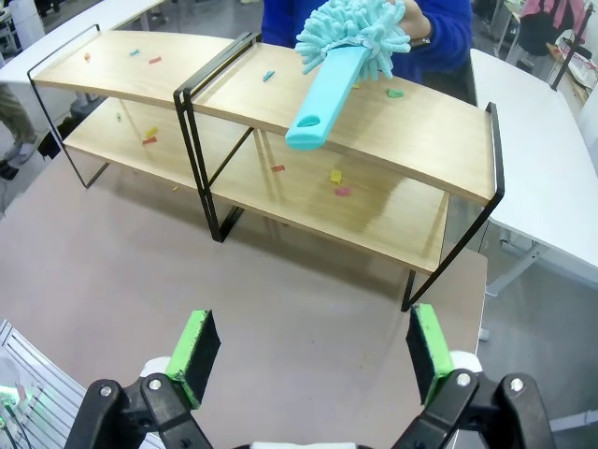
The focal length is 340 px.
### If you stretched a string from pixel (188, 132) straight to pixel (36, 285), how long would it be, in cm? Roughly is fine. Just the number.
53

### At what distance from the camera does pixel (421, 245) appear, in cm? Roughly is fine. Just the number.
51

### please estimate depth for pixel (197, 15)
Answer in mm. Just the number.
3230

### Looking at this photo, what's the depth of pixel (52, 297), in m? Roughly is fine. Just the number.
0.59

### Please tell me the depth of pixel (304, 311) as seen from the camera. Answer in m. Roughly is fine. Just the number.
0.62

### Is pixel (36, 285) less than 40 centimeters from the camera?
no

